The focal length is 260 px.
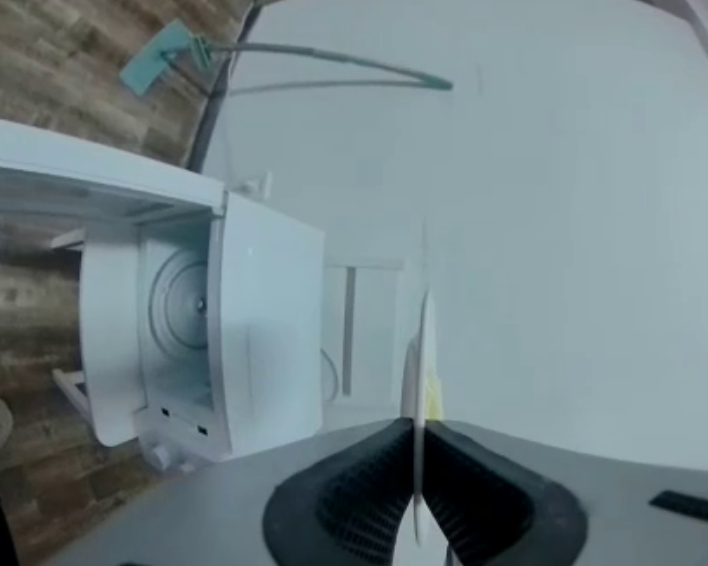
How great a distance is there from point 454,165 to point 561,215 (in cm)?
29.2

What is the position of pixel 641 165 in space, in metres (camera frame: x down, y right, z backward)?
(-0.337, 0.737, -0.403)

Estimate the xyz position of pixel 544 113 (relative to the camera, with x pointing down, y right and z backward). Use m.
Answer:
(-0.467, 0.478, -0.507)

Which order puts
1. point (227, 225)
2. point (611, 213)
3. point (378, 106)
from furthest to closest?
point (378, 106), point (611, 213), point (227, 225)

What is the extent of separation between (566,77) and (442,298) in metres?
0.759

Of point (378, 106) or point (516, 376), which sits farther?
point (378, 106)

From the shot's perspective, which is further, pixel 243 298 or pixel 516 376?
pixel 516 376

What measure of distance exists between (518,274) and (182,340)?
2.352ft

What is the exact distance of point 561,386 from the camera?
45.7 centimetres

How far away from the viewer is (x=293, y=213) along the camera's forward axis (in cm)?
71.9

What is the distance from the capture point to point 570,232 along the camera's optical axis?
476 millimetres

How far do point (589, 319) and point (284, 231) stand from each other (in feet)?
2.213

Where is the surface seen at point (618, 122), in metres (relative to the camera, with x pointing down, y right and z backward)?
(-0.472, 0.698, -0.426)

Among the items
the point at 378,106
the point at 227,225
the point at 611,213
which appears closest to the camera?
the point at 227,225

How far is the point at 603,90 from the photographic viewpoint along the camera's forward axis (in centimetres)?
44.1

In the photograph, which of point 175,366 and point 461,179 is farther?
point 461,179

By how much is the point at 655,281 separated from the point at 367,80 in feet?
3.216

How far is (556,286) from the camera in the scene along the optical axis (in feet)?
1.580

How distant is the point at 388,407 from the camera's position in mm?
575

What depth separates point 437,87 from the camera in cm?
61.3

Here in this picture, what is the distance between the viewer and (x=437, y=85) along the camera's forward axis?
613 millimetres

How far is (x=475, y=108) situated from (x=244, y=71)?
892mm

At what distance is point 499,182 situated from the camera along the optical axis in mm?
543
